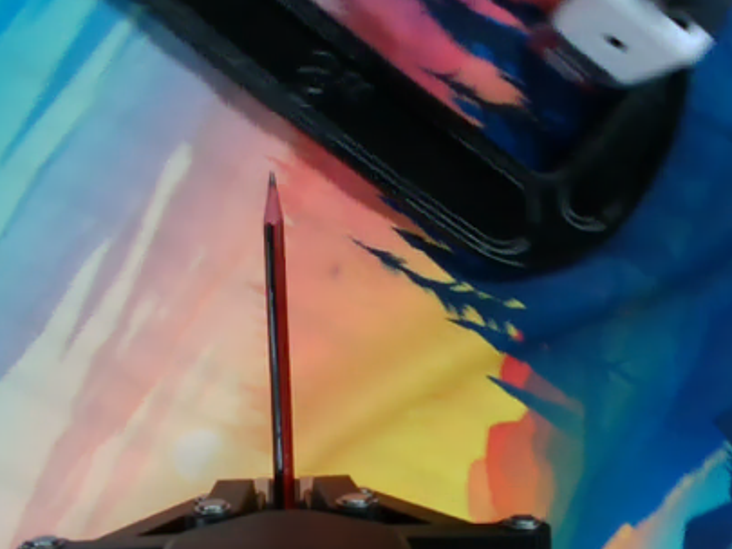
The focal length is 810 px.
Question: Between the point at (440, 284) and the point at (617, 403), what's the distance, in centimetres? Answer in JSON.
Answer: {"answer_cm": 10}

Question: What depth does the camera see the point at (617, 403) at, in centimetres? Answer in JSON.
Answer: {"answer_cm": 40}

Question: depth from camera for the point at (246, 398)
Answer in centimetres. Answer in JSON.
Answer: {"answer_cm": 37}

Question: How far off is the point at (145, 91) from whoever took this picture, in centimetres? Answer in JSON.
Answer: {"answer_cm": 35}

Question: Could you estimate how far the point at (440, 284) is from the camera, in centimetres? Answer in JSON.
Answer: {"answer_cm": 38}

